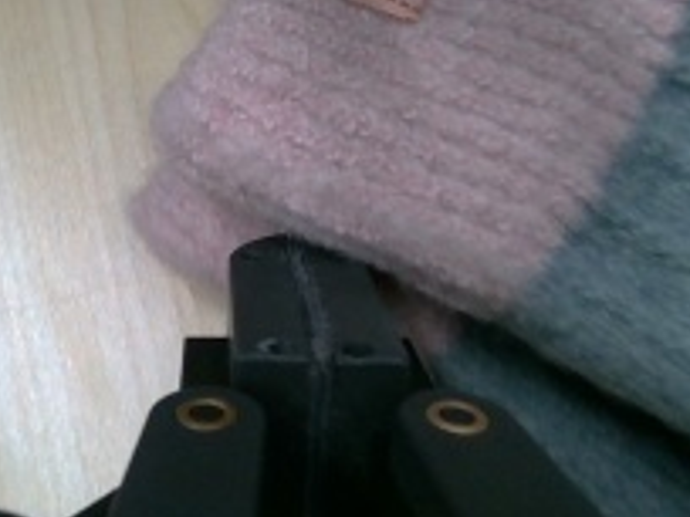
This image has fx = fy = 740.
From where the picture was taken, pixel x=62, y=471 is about 119 mm away.
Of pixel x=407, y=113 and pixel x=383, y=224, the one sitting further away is pixel x=407, y=113.
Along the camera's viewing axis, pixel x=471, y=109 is 132 mm out.
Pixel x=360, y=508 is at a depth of 78 mm.
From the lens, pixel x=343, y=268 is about 99 mm away.
